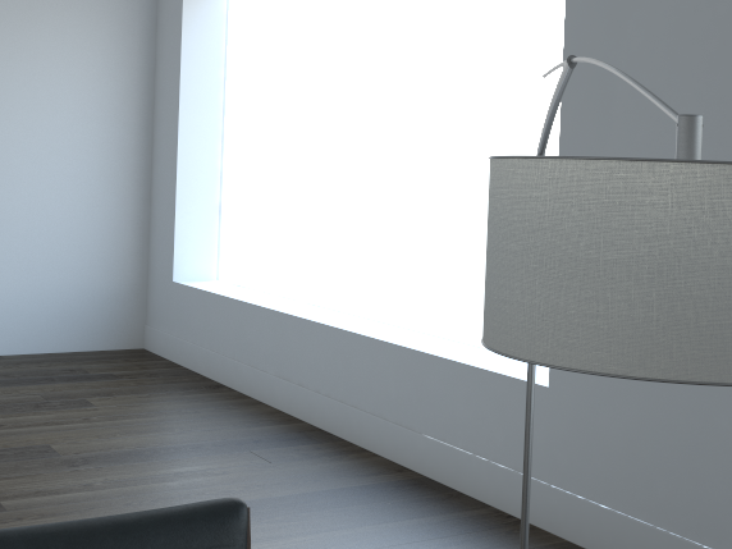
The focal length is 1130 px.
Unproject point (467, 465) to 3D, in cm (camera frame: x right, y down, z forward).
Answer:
(47, 87, 524)

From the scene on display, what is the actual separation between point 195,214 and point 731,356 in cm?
794

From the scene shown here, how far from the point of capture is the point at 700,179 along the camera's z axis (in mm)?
993

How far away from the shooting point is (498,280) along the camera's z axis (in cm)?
116

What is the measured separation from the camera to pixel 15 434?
247 inches

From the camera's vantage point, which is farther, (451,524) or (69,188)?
(69,188)

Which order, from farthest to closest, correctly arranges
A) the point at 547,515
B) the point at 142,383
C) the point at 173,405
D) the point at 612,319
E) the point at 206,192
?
the point at 206,192 > the point at 142,383 > the point at 173,405 > the point at 547,515 > the point at 612,319

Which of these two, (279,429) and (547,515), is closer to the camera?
(547,515)

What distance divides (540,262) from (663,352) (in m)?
0.15

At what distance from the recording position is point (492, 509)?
502cm

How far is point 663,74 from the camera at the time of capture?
4096mm

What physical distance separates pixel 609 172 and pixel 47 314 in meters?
8.30

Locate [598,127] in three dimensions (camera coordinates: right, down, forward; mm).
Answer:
(921, -583, 4423)

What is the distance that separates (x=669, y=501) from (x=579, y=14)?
1943 millimetres

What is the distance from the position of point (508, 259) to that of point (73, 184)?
8135 millimetres

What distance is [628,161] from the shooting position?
102 centimetres

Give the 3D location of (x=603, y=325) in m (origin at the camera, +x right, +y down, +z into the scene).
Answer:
(0.22, 0.05, 1.04)

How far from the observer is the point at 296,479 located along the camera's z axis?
5473mm

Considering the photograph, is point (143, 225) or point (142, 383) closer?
point (142, 383)

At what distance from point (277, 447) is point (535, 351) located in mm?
5109

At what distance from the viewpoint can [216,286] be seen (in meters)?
8.49

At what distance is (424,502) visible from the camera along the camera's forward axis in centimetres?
512

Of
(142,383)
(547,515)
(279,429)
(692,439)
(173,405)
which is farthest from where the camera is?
(142,383)
